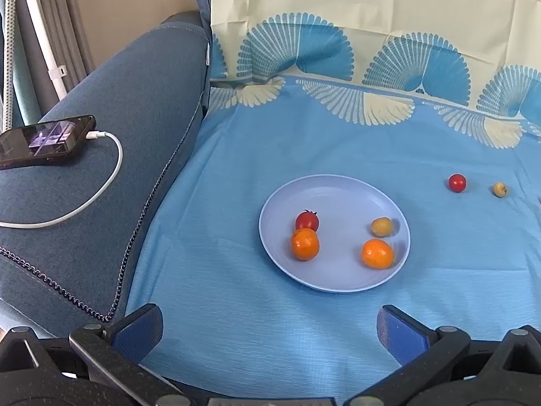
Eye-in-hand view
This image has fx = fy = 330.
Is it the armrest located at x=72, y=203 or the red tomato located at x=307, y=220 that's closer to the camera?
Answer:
the armrest
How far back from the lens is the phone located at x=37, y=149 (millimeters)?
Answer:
approximately 289 millimeters
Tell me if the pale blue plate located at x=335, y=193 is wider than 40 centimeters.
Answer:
no
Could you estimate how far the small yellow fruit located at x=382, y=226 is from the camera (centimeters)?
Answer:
approximately 41.8 centimeters
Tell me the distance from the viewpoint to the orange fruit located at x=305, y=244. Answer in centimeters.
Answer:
approximately 38.4 centimeters
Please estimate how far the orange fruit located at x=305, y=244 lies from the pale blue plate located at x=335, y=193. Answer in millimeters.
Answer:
approximately 122 millimeters
